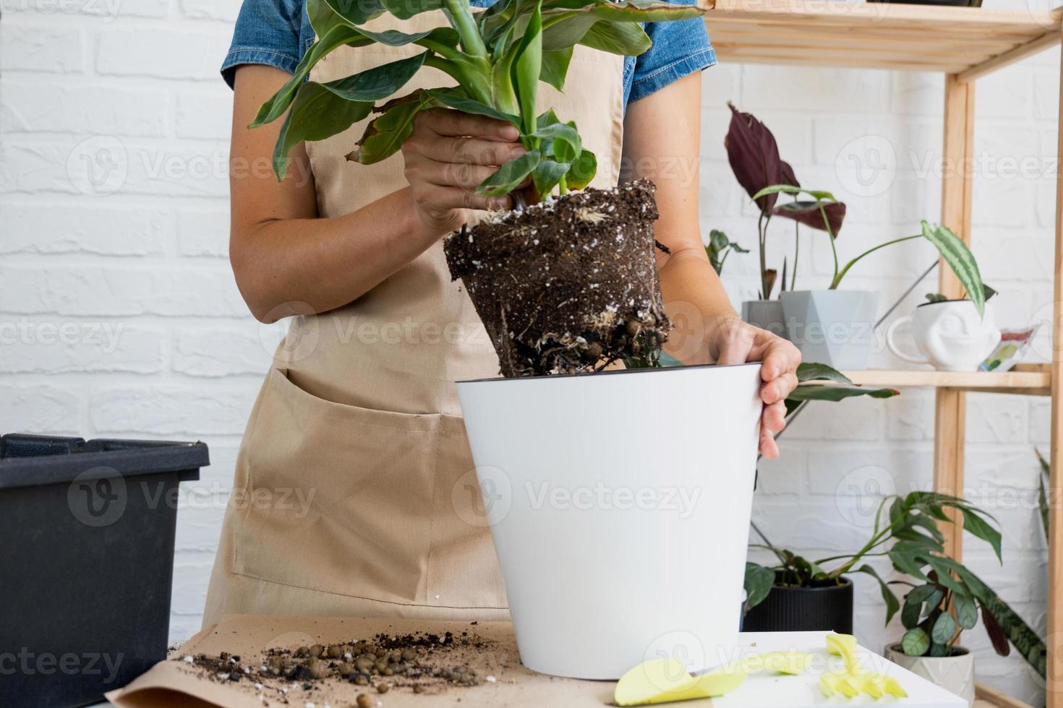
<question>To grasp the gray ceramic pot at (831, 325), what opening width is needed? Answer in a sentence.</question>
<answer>A gripper closing on the gray ceramic pot at (831, 325) needs an opening of about 0.12 m.</answer>
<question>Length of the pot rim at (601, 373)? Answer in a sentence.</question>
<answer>In the real world, the longest dimension of the pot rim at (601, 373) is about 0.21 m.</answer>
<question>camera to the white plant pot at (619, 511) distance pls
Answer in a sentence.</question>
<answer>The range from the camera to the white plant pot at (619, 511) is 1.02 m.</answer>
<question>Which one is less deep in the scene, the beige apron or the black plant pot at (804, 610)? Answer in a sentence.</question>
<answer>The nearer to the camera, of the beige apron and the black plant pot at (804, 610), is the beige apron.</answer>
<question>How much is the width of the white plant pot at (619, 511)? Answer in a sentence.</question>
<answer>Measured across, the white plant pot at (619, 511) comes to 0.21 m.</answer>
